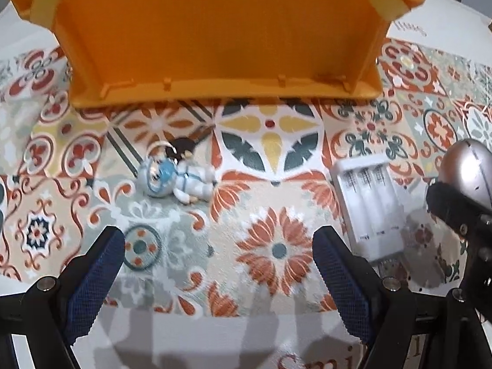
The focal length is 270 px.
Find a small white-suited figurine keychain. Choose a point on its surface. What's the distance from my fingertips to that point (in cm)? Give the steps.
Where the fingertips would meet: at (218, 227), depth ~ 13.1 cm
Small white-suited figurine keychain: at (167, 172), depth ~ 16.9 cm
Ahead = object depth - fingertip depth = 16.9 - 13.1 = 3.8 cm
Right of the fingertips ~ -3.2 cm
Down from the fingertips ~ -2.5 cm
Distance = sqrt(ahead**2 + right**2 + down**2) = sqrt(3.8**2 + (-3.2)**2 + (-2.5)**2) = 5.6 cm
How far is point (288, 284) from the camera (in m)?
0.154
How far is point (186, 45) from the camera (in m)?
0.184
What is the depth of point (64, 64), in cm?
27.5
